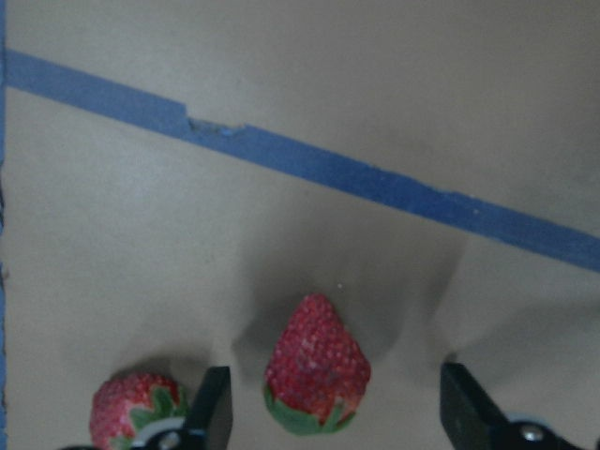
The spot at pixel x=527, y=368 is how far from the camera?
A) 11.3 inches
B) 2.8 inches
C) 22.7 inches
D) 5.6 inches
D)
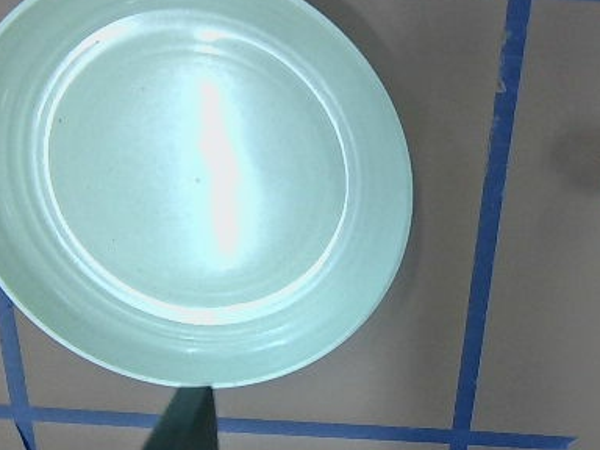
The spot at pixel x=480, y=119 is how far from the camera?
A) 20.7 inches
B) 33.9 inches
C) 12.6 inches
C)
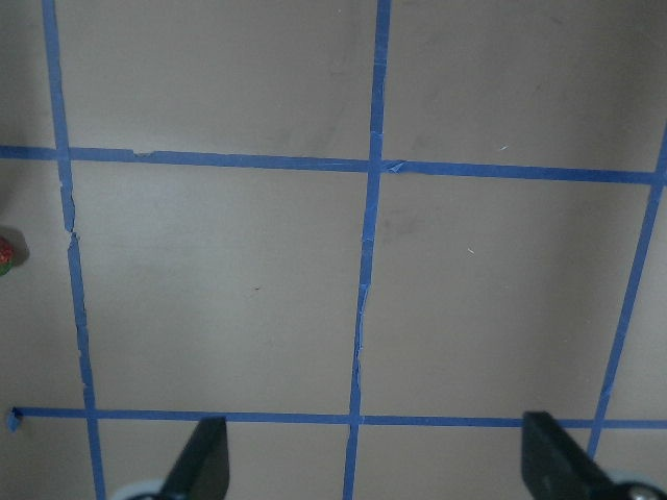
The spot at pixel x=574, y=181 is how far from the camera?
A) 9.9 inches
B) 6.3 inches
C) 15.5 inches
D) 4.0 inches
C)
